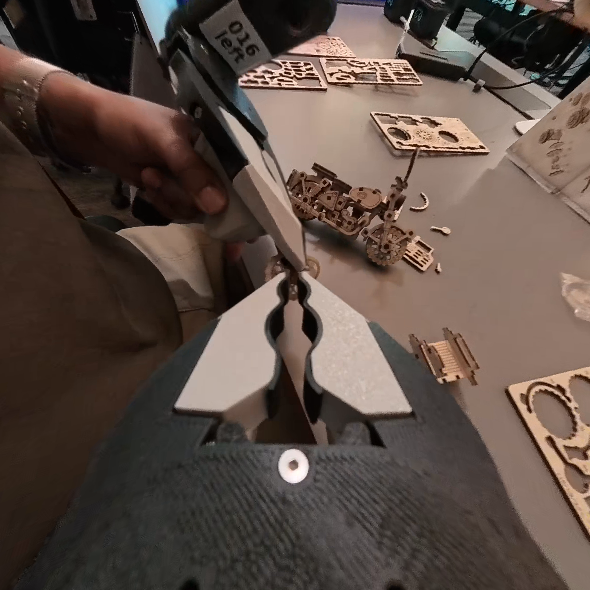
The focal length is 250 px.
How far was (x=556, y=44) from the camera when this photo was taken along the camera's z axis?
4.140ft

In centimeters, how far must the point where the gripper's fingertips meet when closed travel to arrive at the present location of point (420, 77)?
57.2

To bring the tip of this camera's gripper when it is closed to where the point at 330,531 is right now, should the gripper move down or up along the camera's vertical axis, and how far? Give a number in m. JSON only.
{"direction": "down", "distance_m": 0.054}

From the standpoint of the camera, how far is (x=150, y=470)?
52mm

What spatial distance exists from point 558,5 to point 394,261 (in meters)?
1.962

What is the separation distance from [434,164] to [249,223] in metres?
0.307

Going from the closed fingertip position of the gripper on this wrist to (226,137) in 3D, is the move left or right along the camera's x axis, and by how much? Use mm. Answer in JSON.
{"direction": "left", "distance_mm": 36}

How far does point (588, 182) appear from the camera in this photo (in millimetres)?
314

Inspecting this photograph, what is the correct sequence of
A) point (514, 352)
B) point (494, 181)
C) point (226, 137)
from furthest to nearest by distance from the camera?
point (494, 181)
point (514, 352)
point (226, 137)

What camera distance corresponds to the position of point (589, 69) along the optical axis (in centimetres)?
133.3

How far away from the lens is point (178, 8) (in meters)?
0.159

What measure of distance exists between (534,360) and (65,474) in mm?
325

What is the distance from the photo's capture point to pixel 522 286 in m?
0.246

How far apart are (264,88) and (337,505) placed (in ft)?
1.553

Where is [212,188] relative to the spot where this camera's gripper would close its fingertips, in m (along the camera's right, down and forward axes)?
(-0.051, -0.052, 0.001)

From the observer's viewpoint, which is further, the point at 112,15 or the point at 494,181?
the point at 112,15

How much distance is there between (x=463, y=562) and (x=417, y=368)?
1.70 inches

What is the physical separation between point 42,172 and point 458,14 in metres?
2.843

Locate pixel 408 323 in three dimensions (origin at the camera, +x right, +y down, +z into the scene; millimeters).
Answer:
(95, 24, 207)

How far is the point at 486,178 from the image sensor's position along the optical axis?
13.17 inches

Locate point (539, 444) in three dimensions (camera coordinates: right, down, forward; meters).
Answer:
(0.167, 0.102, 0.170)

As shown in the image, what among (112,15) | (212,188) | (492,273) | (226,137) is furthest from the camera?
(112,15)

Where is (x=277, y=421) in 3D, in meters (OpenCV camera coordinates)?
(-0.011, 0.083, 0.161)

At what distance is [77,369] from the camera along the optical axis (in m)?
0.139

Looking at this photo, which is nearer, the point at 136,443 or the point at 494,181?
the point at 136,443

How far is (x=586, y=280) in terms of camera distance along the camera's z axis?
0.842 ft

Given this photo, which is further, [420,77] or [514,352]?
[420,77]
